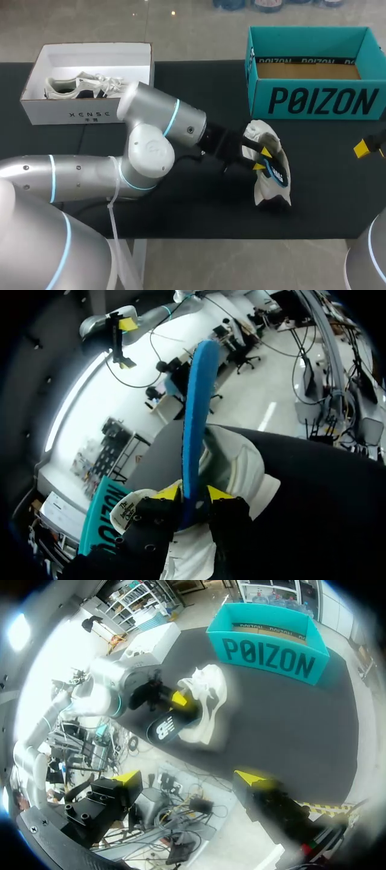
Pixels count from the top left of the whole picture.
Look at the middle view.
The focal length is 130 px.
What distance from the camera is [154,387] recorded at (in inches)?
103.92

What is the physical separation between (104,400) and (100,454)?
3.947ft

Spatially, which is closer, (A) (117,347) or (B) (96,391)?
(A) (117,347)

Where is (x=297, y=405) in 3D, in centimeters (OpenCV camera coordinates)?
(70.8, -22.0, 62.4)

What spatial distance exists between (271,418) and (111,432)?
105.69 inches

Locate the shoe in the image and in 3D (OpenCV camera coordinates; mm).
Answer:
(238, 465), at (39, 24, 105)

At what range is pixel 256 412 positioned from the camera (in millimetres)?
1366

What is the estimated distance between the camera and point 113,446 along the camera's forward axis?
2230mm

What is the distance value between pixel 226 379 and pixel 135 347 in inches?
92.92

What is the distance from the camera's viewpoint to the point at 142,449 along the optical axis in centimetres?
288.5

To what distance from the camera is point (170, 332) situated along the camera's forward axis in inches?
99.14

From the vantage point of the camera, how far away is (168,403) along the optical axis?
9.442 feet

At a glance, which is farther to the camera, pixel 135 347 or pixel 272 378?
pixel 135 347

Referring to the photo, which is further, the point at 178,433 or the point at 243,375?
the point at 243,375

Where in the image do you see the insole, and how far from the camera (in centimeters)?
(193, 411), 7.7 centimeters

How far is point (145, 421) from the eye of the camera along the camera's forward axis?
9.080ft

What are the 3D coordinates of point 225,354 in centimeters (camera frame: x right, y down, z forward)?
(96.7, -254.7, 318.0)

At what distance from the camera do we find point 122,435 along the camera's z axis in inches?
89.55

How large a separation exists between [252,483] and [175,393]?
2.175 m
